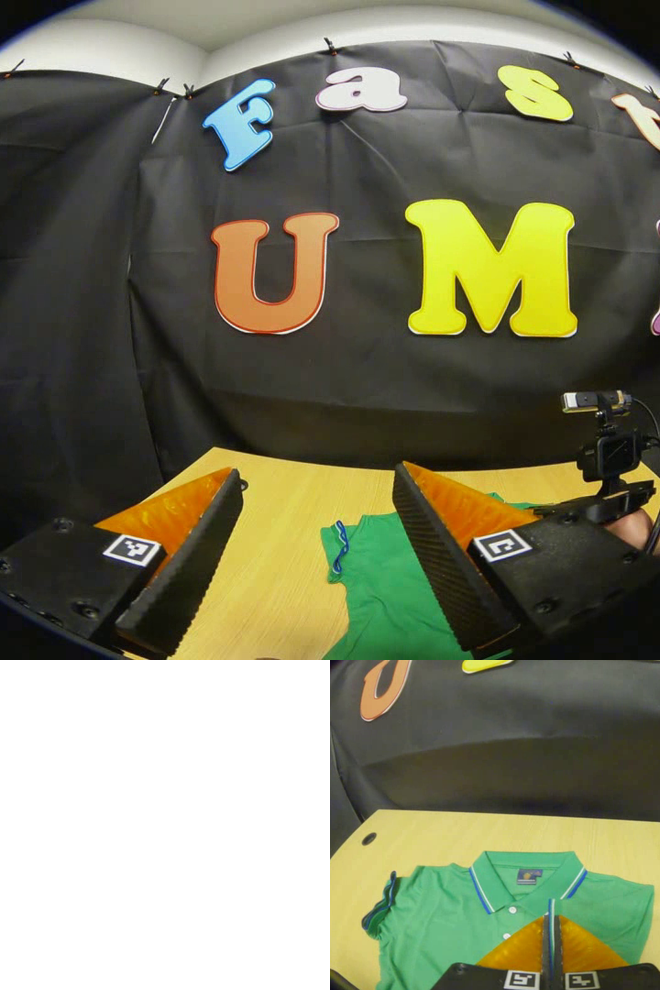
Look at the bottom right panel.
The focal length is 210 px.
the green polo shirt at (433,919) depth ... 25 centimeters.
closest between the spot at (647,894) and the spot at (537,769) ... The spot at (647,894).
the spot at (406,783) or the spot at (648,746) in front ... The spot at (648,746).
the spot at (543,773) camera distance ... 33 centimeters.
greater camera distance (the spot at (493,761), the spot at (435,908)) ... The spot at (493,761).
